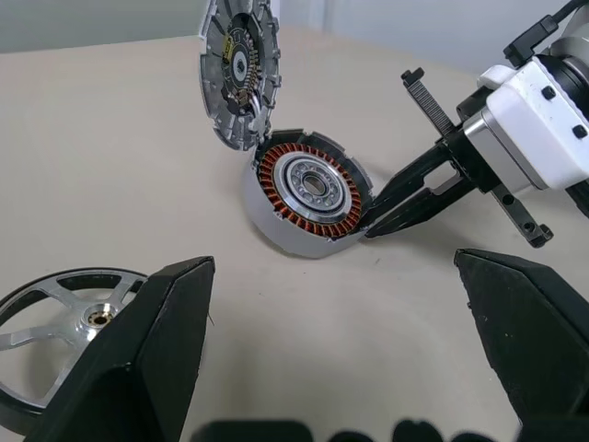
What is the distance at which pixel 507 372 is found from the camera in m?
0.078

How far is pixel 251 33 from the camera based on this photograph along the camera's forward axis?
186 mm

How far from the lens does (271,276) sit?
210 mm

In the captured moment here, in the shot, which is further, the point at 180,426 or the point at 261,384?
the point at 261,384

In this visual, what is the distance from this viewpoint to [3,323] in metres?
0.139

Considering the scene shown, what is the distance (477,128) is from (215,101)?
11.6cm

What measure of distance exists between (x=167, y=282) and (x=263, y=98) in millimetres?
162

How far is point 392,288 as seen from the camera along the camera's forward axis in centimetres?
21.6

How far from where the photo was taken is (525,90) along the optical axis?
0.450 feet

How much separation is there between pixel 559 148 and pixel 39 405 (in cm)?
20.4

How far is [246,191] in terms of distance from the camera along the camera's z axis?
217 mm

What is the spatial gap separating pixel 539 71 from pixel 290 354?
15.9 centimetres

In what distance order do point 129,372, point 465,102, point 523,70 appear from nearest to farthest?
point 129,372, point 523,70, point 465,102

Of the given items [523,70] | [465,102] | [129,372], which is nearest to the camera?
[129,372]

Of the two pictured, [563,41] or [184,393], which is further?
[563,41]

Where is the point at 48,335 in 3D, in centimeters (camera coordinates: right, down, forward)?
(-9.6, 4.4, 14.0)

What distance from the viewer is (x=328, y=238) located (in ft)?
0.691

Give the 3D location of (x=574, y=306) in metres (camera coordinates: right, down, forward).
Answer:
(0.050, 0.015, 0.065)

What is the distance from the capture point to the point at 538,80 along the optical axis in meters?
0.138

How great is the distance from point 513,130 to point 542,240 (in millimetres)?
79

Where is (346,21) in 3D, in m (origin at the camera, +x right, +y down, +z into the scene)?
(0.123, -0.486, 0.871)

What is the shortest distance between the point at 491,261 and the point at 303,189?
5.80 inches

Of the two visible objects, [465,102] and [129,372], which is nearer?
[129,372]
